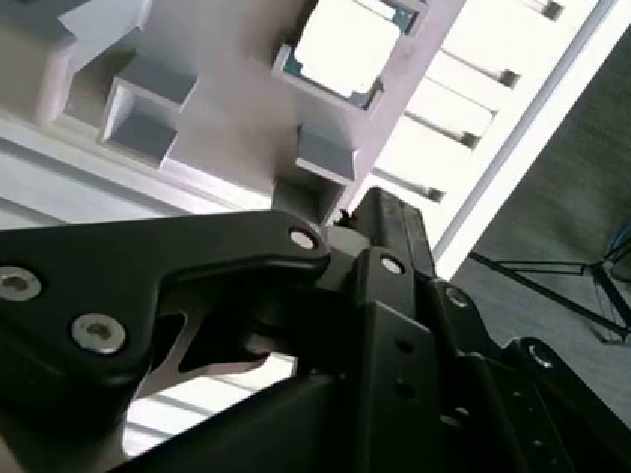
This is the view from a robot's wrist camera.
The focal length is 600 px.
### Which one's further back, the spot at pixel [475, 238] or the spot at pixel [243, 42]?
the spot at pixel [475, 238]

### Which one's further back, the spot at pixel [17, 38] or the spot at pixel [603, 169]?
the spot at pixel [603, 169]

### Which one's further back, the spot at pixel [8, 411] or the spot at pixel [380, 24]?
the spot at pixel [380, 24]

